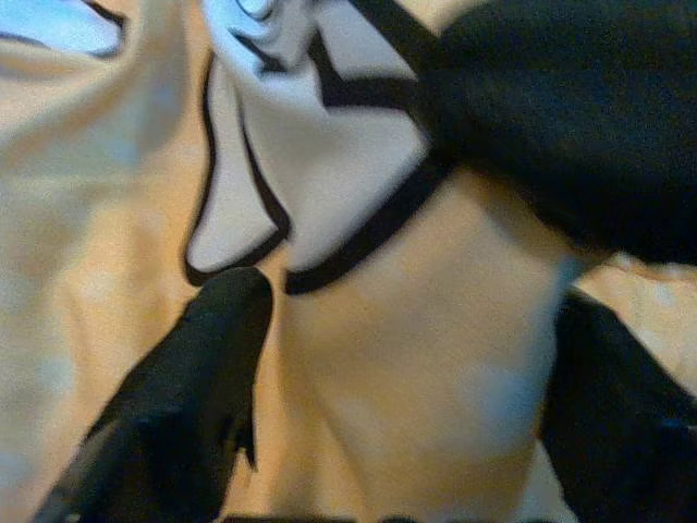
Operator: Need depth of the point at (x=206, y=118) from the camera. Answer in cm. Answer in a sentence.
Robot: The range from the camera to the point at (x=206, y=118) is 19.1 centimetres.
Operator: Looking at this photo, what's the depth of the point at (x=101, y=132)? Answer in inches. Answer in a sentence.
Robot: Looking through the camera, the point at (x=101, y=132) is about 6.3 inches away.
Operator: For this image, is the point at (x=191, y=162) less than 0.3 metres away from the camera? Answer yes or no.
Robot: yes
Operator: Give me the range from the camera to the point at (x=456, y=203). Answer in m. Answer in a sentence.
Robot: The point at (x=456, y=203) has a depth from the camera of 0.069 metres.
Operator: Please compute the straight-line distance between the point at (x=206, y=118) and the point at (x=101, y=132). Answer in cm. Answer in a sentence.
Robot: The distance separating the point at (x=206, y=118) and the point at (x=101, y=132) is roughly 4.4 centimetres.
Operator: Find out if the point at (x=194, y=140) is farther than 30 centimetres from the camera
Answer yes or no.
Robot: no
